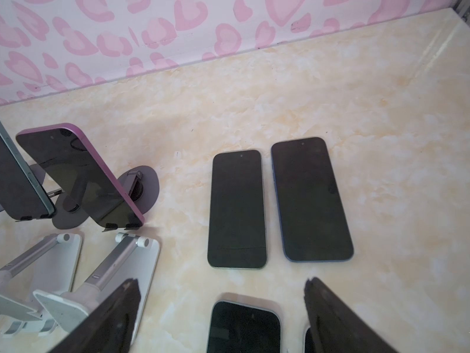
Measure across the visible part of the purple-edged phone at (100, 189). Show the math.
Physical size ≈ 14.8 cm
Edge pixels: (40, 127), (137, 228)
Apparent size = √((137 − 40)² + (228 − 127)²) = 140 px
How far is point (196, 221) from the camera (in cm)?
26.6
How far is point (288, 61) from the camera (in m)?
0.359
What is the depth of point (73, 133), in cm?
17.5
